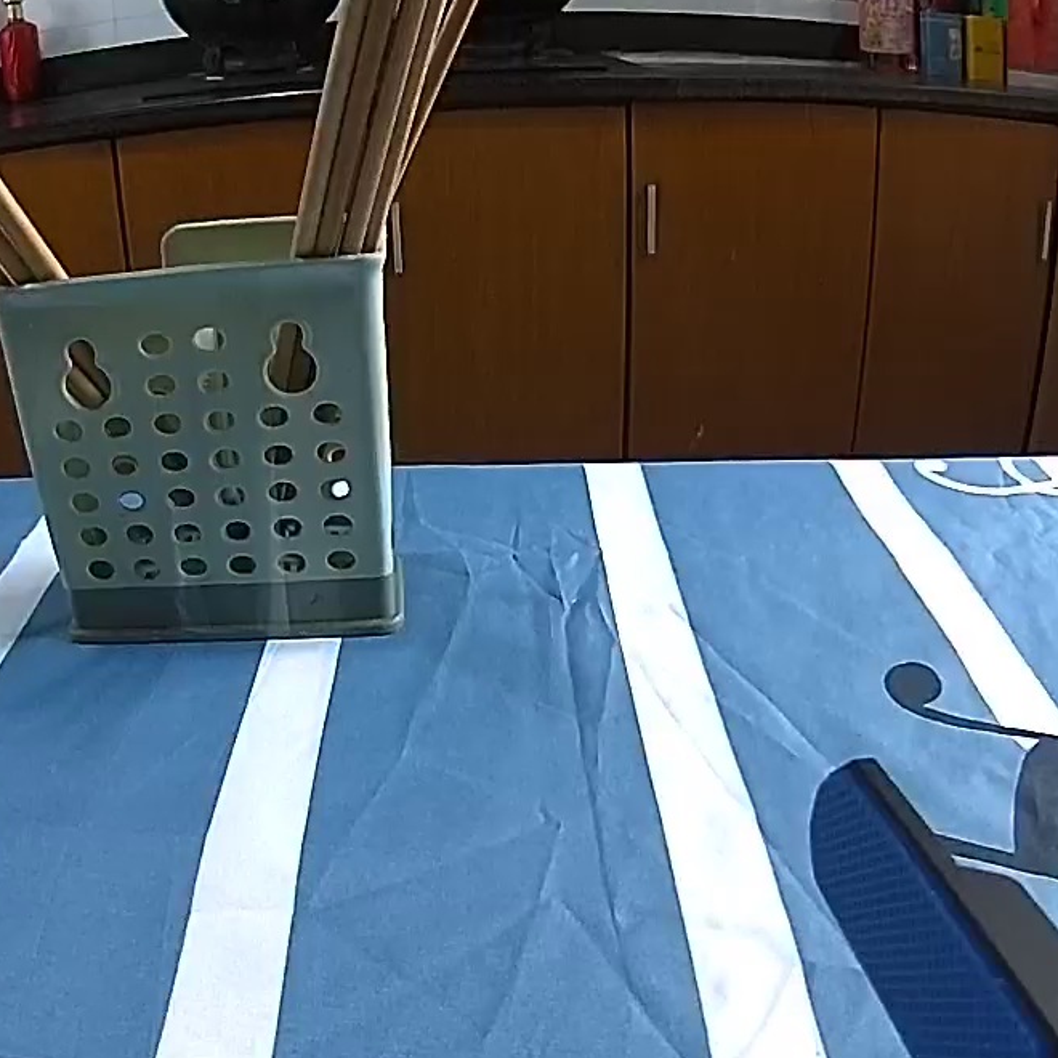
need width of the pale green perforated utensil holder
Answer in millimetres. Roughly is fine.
128

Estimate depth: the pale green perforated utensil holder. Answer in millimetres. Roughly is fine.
347

